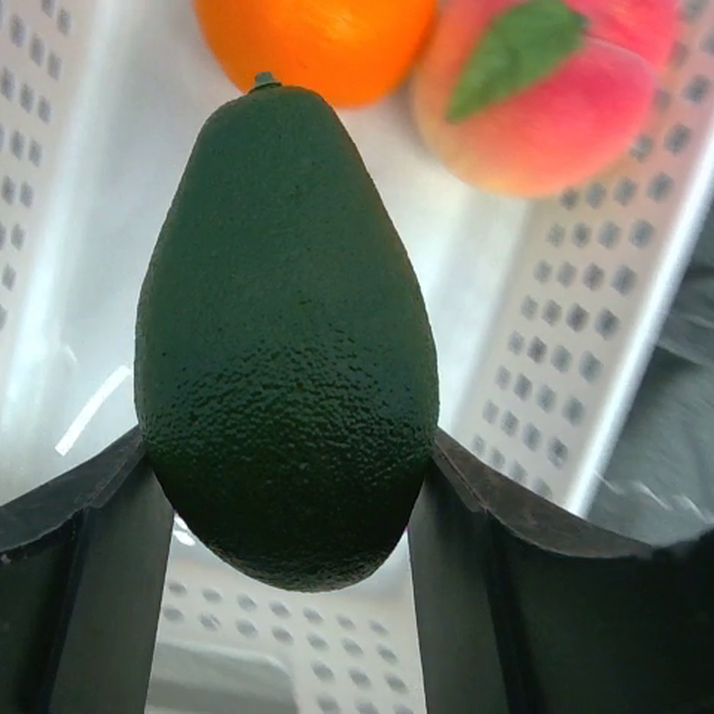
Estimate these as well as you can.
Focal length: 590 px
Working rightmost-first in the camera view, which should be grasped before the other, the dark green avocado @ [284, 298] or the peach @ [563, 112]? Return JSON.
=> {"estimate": "the peach"}
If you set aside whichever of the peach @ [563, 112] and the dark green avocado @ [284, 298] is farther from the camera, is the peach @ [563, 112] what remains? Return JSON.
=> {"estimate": "no"}
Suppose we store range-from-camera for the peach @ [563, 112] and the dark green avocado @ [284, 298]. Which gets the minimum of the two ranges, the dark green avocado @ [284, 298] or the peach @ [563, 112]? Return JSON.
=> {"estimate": "the dark green avocado"}
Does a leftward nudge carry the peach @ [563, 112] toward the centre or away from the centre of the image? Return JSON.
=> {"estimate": "toward the centre"}
